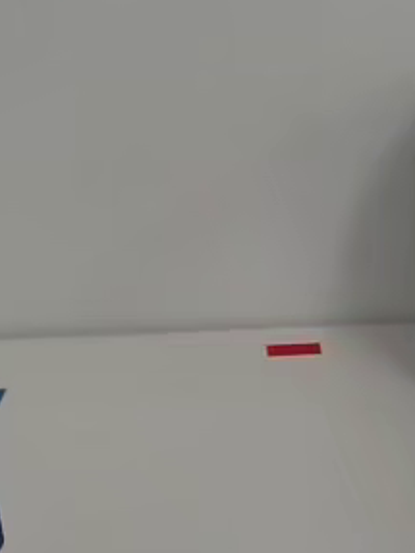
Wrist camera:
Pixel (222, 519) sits 0.45 meters from the camera.
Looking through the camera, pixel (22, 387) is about 0.61 meters away.
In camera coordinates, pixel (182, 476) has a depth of 0.49 meters.
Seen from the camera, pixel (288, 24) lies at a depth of 0.56 meters.
